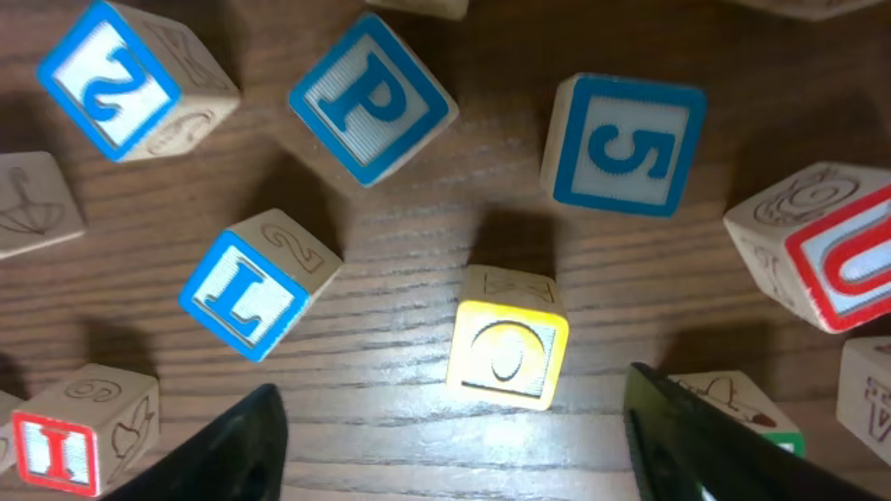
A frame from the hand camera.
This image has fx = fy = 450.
How wide is the blue-lettered cube seen at (372,103) where the fingers would close on it?
A) 0.085 m
B) 0.051 m
C) 0.030 m
D) 0.018 m
-> C) 0.030 m
Depth of the blue-lettered cube seen at (372,103) from the viewer?
A) 0.050 m
B) 0.109 m
-> B) 0.109 m
